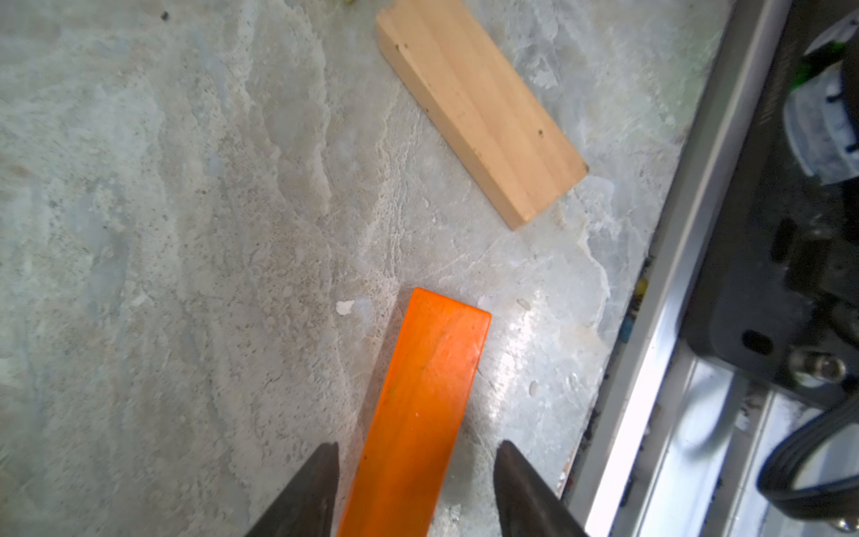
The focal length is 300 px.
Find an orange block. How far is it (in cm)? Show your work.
Pixel: (410, 442)
Edges: (375, 411), (456, 436)
Span in pixels = sqrt((456 - 375)^2 + (436 - 411)^2) = 85 px
Physical span ≈ 2.7 cm
Depth = focal length * physical span / span in pixels = 300 * 2.7 / 85 = 9.5 cm
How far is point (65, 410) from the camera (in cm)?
11.3
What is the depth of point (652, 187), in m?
0.125
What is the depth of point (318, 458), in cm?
8.4
